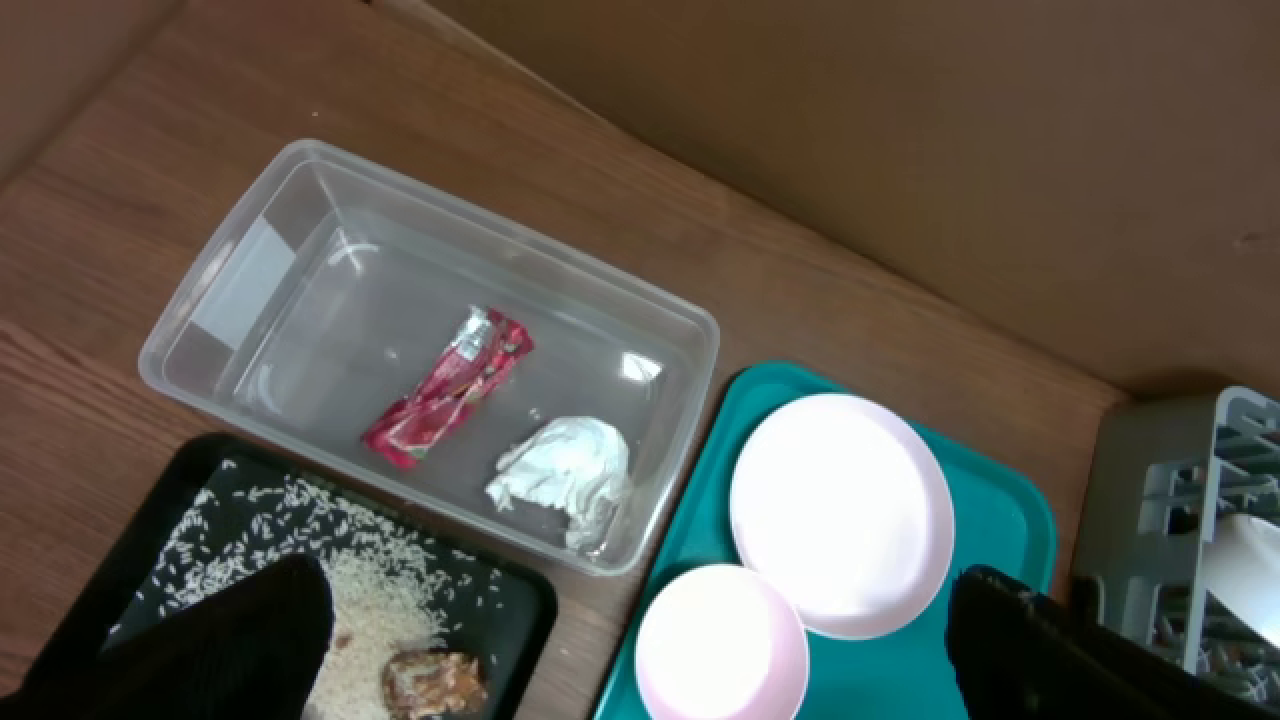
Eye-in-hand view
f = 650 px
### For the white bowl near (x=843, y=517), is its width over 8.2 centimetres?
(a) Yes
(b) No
a

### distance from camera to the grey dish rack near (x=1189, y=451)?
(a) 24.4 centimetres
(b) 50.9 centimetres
b

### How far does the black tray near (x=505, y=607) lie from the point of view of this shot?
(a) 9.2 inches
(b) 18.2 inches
b

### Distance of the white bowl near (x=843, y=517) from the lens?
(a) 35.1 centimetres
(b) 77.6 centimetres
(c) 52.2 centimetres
c

